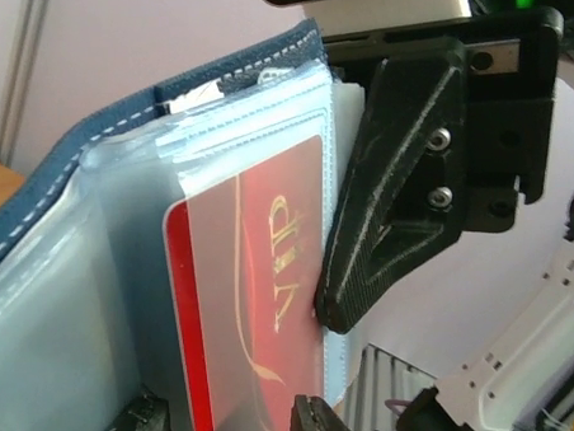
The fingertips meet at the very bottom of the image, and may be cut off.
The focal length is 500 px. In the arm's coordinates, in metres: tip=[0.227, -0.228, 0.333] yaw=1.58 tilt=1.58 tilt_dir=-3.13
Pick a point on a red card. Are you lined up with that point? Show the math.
Red card: at (245, 249)
Going straight down, the gripper lands at: (229, 423)
Gap right in the image ≈ -0.010 m, after correcting for the viewing angle (in raw pixels, the point is right of the landing spot)
Gap up in the image ≈ 0.007 m
Image right, in the arm's axes = (cos(yaw), sin(yaw)) = (cos(1.58), sin(1.58)) = (-0.009, 1.000)
Image up, in the arm's axes = (-sin(yaw), cos(yaw)) = (-1.000, -0.009)
Move = gap right * image right + gap up * image up = -0.010 * (-0.009, 1.000) + 0.007 * (-1.000, -0.009) = (-0.007, -0.010) m
Goal = tip + move = (0.227, -0.228) + (-0.007, -0.010) = (0.220, -0.238) m
Length of the move = sqrt((-0.007)^2 + (-0.010)^2) = 0.012 m
Lined up (within 0.02 m)? 0.012 < 0.02, so yes
